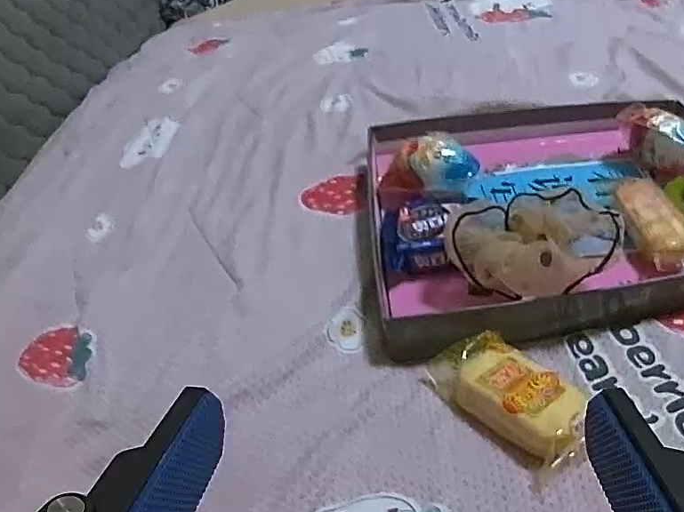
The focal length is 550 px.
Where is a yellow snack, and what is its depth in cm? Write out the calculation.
Position in the image: (494, 382)
Edge pixels: (489, 428), (534, 361)
Span in the image = √((534 − 489)² + (428 − 361)²) = 81 px
Actual span ≈ 4.3 cm
Depth = focal length × actual span / span in the image = 550 × 4.3 / 81 = 29.2 cm
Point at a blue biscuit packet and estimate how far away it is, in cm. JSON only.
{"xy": [415, 250], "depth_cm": 36.1}
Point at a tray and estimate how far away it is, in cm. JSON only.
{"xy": [420, 318], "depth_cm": 31.0}
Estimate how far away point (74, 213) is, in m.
0.45
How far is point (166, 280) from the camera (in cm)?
37.8
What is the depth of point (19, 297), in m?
0.36
